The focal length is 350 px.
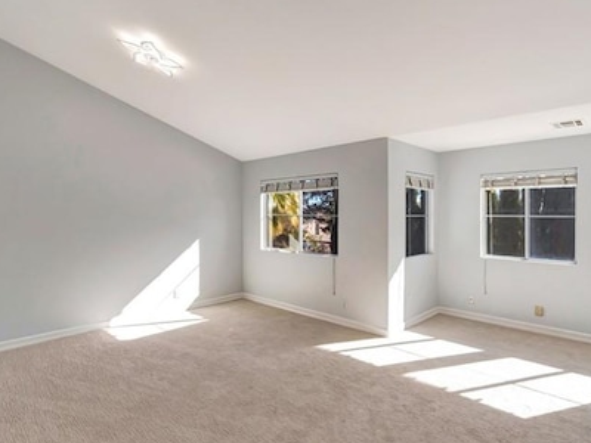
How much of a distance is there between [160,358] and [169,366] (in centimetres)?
30

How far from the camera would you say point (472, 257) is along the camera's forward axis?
4.79 m

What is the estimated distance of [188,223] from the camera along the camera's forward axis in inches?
237

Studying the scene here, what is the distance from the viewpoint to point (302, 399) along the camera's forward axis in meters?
2.86

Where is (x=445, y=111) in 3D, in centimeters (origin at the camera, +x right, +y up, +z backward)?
(158, 114, -353)

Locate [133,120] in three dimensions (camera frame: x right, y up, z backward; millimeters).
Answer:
(-2232, 1425, -5522)

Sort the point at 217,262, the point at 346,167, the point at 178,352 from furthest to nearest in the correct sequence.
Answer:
the point at 217,262, the point at 346,167, the point at 178,352

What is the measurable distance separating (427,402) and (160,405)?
2130 mm

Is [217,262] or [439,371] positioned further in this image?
[217,262]

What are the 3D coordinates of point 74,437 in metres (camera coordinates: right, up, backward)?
(-1.46, -1.47, -2.59)

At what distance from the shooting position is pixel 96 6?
11.7 feet

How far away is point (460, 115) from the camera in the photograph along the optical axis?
3.55 metres

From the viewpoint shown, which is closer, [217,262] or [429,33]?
[429,33]

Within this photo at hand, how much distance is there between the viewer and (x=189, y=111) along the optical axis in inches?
206

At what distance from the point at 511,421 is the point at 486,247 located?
2.93 metres

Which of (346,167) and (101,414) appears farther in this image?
(346,167)

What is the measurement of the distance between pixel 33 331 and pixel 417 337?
15.1ft

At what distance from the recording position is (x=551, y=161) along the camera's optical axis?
4047 mm

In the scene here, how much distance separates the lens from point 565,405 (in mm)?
2432

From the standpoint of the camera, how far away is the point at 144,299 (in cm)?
554

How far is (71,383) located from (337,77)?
12.3 feet

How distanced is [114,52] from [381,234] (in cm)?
361

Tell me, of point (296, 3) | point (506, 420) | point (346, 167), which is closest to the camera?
point (506, 420)
